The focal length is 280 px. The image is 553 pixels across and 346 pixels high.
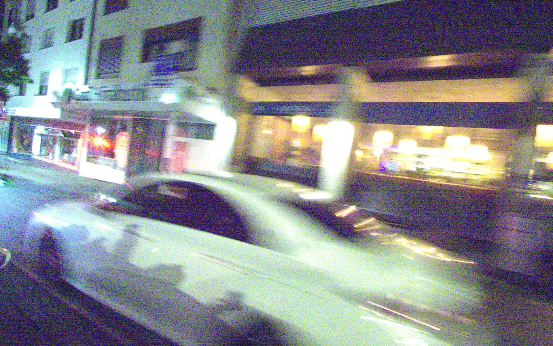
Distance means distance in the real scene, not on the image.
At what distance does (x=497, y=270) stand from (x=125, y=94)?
11.2 m

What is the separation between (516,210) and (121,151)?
15.2m

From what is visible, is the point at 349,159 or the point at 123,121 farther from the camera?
the point at 123,121

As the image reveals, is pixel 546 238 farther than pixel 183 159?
No

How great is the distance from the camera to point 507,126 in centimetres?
581

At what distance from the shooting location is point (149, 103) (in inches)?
354

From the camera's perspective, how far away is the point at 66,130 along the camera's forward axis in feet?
52.8

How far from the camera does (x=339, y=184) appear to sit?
714cm

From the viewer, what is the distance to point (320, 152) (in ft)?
42.6

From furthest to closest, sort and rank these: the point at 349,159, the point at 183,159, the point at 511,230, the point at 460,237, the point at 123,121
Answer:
the point at 123,121 → the point at 183,159 → the point at 349,159 → the point at 511,230 → the point at 460,237

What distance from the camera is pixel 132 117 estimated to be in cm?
1246

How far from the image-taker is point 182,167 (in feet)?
34.3

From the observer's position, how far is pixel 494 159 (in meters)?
12.7

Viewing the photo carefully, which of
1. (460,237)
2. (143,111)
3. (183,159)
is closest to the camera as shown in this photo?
(460,237)

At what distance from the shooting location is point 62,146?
57.4 ft

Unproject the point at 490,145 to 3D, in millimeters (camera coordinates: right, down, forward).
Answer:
(9172, -1461, 12240)

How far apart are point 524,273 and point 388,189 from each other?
307cm

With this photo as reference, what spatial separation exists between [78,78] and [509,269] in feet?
64.1

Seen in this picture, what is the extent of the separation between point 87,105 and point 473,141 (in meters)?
16.4

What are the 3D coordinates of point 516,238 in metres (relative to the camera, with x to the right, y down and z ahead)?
(4.14, 0.97, 4.94)

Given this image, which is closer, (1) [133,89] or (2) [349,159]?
(2) [349,159]

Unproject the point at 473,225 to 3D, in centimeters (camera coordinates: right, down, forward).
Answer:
(397, 88, 577)

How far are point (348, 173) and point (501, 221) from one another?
334 cm
